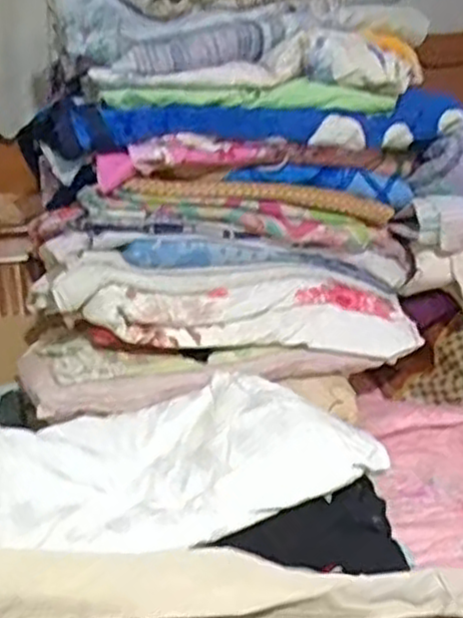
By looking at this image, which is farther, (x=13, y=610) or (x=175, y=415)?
(x=175, y=415)

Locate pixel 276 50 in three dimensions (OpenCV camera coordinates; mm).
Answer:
(68, -395, 1230)

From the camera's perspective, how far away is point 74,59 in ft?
3.907

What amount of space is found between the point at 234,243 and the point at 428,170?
1.202 ft

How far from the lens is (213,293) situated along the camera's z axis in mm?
1298

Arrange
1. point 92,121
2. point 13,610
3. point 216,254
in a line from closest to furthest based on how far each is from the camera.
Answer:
point 13,610
point 92,121
point 216,254

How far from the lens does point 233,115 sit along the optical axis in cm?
120.3

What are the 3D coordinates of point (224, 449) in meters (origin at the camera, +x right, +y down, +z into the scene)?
(-0.009, 0.194, 1.057)

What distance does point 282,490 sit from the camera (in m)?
1.006

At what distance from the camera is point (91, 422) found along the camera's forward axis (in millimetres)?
1149

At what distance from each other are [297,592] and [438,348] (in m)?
1.197

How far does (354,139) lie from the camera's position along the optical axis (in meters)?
1.273

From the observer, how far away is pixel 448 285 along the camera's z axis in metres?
1.417

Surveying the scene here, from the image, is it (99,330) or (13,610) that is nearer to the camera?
(13,610)

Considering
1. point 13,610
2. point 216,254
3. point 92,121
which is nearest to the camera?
point 13,610

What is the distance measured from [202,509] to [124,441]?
218 mm

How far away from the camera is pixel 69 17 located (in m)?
1.208

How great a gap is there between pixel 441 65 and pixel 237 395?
1.428 meters

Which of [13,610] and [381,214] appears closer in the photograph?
[13,610]

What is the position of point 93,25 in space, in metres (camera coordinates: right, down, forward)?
(-0.205, -0.420, 1.185)

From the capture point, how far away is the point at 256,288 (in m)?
1.331

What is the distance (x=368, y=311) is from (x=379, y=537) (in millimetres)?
477

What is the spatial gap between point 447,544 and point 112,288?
0.638 meters
